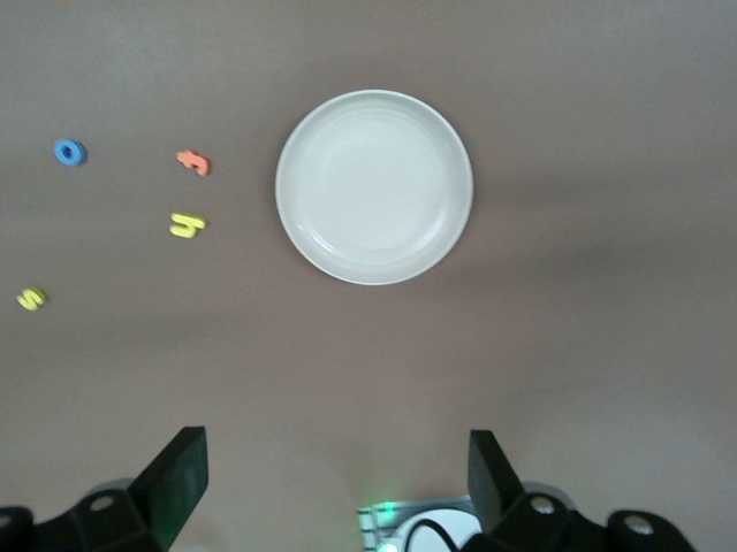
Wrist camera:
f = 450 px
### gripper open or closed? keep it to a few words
Open, fingers wide apart

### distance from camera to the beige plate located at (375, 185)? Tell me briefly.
It's about 0.471 m away.

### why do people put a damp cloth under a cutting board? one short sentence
It keeps the board from sliding around while you cut.

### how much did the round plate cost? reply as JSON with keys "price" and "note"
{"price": null, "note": "can't tell the price from a photo"}

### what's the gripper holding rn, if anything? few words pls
Nothing that I can see

